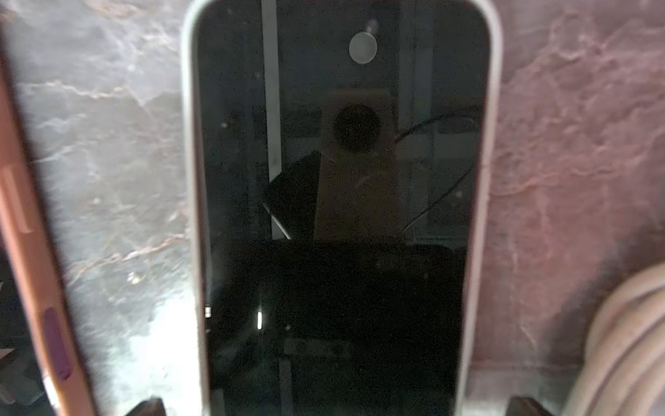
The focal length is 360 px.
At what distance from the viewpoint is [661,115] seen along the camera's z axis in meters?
0.094

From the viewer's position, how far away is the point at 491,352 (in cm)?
10.8

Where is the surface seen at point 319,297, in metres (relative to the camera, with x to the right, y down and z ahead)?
(-0.004, 0.022, 0.096)

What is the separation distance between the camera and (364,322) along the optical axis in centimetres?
9.7

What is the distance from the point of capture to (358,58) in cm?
8.5

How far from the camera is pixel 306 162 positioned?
90 mm

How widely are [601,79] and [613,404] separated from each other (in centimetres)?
7.8

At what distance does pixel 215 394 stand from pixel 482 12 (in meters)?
0.114

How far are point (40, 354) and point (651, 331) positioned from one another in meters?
0.164

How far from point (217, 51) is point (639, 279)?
0.120 metres

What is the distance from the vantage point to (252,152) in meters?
0.090

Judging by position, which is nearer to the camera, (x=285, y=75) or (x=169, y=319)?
(x=285, y=75)

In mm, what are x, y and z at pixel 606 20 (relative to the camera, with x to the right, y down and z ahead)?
(68, -43, 91)

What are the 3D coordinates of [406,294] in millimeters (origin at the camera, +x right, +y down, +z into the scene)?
(19, 21, 95)

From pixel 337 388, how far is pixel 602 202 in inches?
3.41

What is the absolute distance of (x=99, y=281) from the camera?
0.109m

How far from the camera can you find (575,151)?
0.097m

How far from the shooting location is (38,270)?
0.101m

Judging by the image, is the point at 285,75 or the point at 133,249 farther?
the point at 133,249
